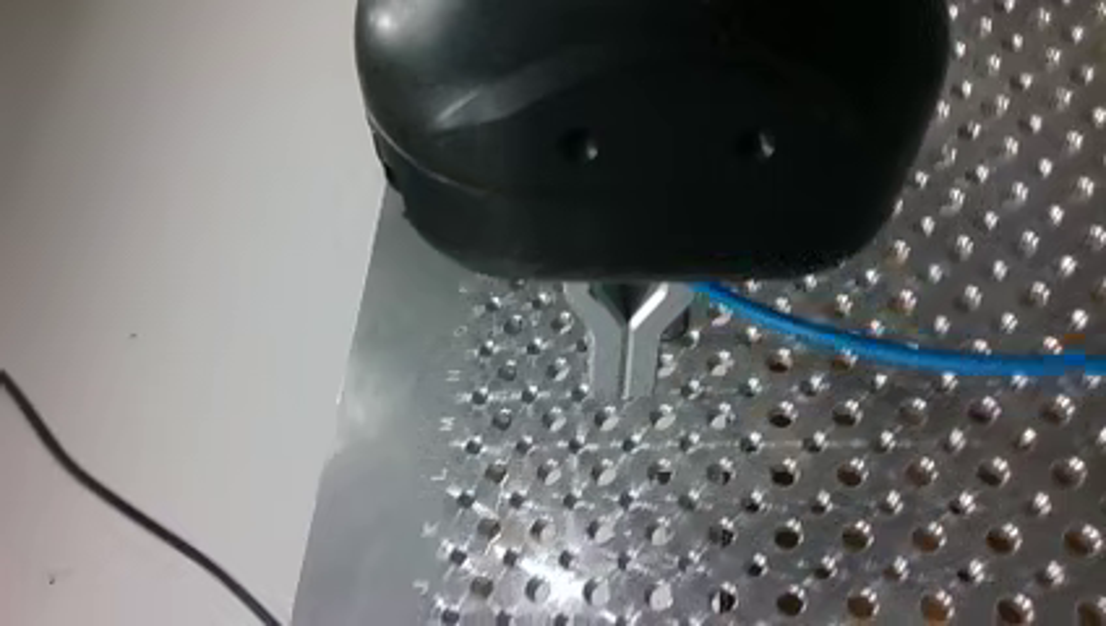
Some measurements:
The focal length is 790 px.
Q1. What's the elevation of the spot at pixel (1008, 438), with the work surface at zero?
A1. 0 cm

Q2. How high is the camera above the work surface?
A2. 26 cm

